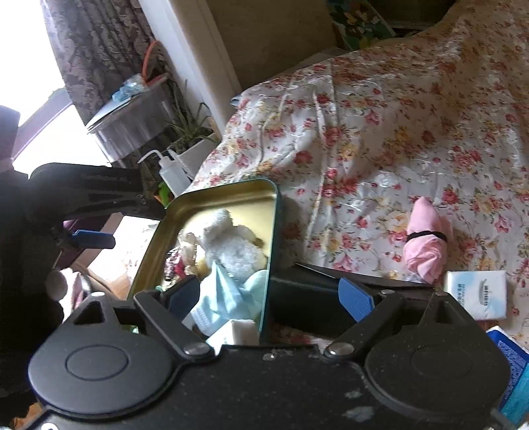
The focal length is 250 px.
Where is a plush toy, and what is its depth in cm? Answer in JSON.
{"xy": [224, 242], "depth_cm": 30.4}
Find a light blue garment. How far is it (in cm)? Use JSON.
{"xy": [224, 299], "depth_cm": 23.7}
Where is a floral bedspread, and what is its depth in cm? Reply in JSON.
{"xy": [355, 135], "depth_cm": 30.9}
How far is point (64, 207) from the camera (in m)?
0.109
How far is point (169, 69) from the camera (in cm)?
71.3
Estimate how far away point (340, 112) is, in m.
0.317
